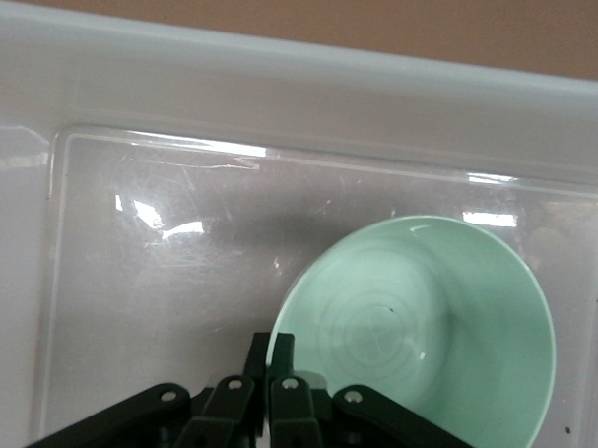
Less than 2 in between the lens and the spot at pixel x=433, y=96? Answer: no
Less than 8.4 in between the lens and the spot at pixel x=120, y=63? Answer: yes
Less than 3 in between the lens and the spot at pixel x=327, y=160? Answer: no
Less than 4 in between the lens and the spot at pixel x=170, y=262? Answer: no
Less than 5 in between the lens and the spot at pixel x=578, y=324? Answer: no
Less than 3 in between the lens and the spot at pixel x=69, y=255? Answer: no
camera to the spot at pixel x=510, y=230 distance pls
Answer in inches. Answer: 8.1 in
